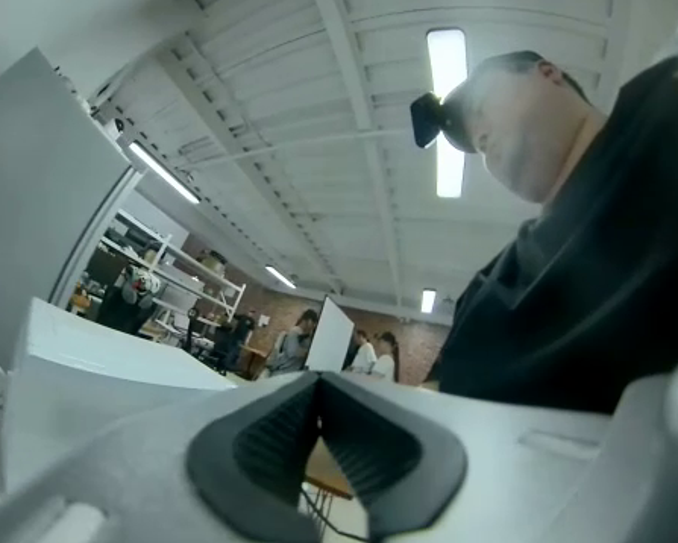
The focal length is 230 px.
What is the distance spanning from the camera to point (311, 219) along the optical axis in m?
3.33

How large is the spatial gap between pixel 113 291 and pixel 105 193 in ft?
4.96

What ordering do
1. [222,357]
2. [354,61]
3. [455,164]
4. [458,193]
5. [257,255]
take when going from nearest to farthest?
[354,61]
[455,164]
[458,193]
[222,357]
[257,255]

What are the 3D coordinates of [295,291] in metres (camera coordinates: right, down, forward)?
(-0.957, 0.457, 4.964)

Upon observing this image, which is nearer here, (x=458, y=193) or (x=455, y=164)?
(x=455, y=164)

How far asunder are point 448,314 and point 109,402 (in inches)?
208.93

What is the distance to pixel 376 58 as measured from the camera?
1194 mm

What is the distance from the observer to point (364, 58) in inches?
47.69

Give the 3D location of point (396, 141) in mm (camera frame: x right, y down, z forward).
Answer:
(520, -1106, 1808)

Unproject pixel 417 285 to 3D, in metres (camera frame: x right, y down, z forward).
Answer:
(1.539, 0.285, 4.441)

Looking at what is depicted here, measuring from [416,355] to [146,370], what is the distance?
490.6cm

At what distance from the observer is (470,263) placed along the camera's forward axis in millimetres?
3210

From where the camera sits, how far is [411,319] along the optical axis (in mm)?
4809

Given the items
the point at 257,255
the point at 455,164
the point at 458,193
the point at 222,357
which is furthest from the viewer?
the point at 257,255

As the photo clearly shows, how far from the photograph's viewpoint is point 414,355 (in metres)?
4.55

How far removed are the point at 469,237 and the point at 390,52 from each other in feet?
7.37

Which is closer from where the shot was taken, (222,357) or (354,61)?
(354,61)

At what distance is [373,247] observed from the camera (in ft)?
11.82

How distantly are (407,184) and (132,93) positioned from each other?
3.28 meters

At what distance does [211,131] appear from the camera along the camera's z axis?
1.83 metres

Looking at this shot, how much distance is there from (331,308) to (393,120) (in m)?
1.81

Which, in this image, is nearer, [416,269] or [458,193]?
[458,193]

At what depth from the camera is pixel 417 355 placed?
14.923ft
